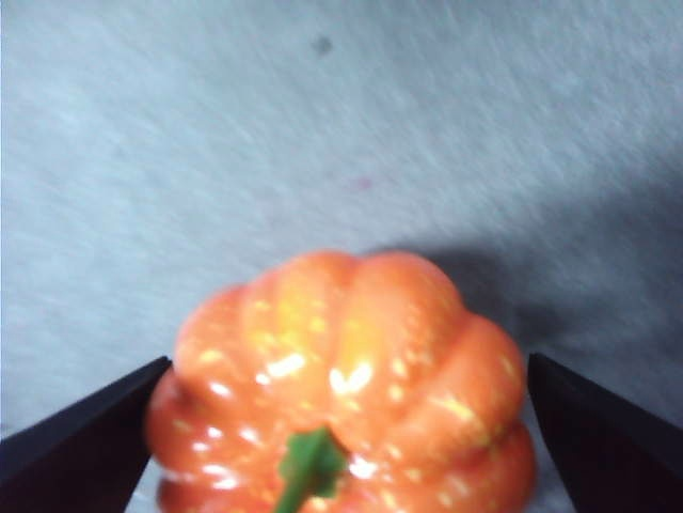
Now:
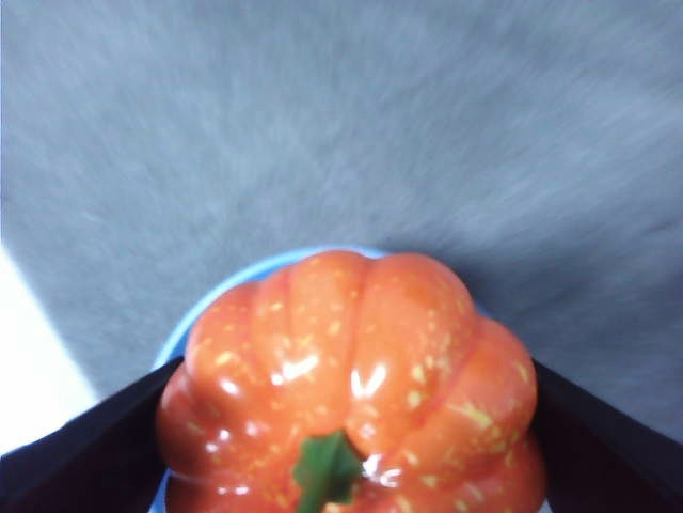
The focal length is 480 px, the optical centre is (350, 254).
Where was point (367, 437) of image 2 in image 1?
moved
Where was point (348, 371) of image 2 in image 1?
moved
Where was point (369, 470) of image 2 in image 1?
moved
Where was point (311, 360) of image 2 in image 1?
moved
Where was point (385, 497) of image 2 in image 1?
moved
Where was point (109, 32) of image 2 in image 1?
[197, 189]
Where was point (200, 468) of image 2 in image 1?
moved
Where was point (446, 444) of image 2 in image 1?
moved
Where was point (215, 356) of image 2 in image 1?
moved
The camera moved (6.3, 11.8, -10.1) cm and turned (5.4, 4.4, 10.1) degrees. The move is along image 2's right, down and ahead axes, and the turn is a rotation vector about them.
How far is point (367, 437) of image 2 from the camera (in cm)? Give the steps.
Same point in image 1: it moved, so can't triangulate
Estimated depth ≈ 8.0 cm
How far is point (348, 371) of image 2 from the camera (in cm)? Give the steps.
Same point in image 1: it moved, so can't triangulate
Estimated depth ≈ 8.2 cm
